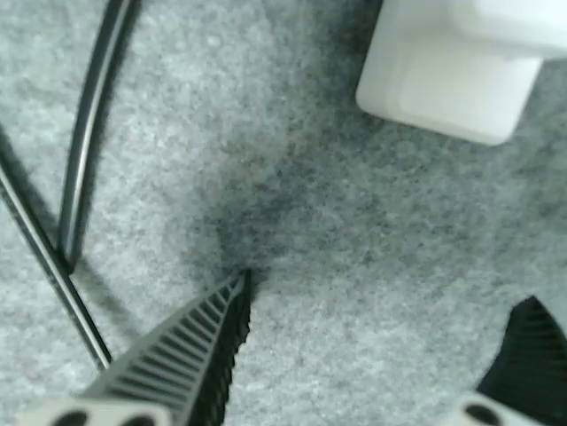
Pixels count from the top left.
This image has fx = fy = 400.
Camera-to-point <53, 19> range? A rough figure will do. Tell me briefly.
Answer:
The depth is 81 millimeters.
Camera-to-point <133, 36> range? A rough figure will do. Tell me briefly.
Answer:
The depth is 83 millimeters.
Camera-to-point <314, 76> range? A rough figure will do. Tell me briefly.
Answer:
The depth is 95 millimeters.
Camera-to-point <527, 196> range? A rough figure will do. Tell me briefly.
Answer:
The depth is 118 millimeters.
